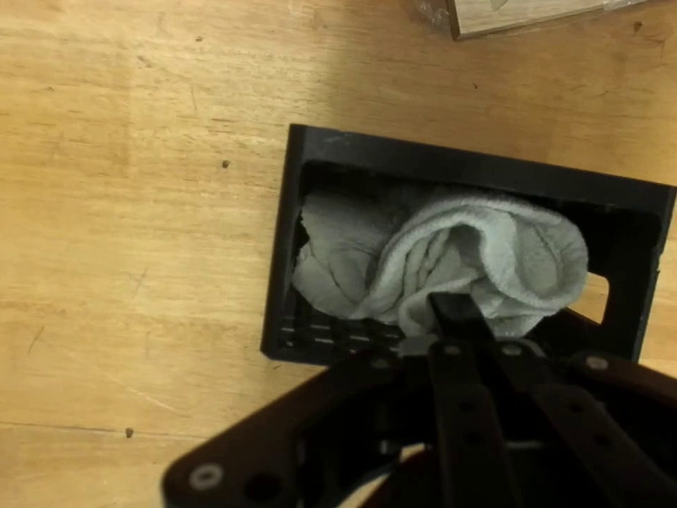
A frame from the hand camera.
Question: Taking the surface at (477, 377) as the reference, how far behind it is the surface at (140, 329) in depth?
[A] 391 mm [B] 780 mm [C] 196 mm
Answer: C

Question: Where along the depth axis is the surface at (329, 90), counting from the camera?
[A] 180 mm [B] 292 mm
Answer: B

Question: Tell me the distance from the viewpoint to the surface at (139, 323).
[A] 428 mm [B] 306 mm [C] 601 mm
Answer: B

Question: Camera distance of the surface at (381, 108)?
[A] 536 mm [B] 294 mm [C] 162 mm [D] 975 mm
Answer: B

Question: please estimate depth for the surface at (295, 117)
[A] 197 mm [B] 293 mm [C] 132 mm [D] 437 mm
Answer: B

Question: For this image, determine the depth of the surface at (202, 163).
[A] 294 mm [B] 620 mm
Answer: A

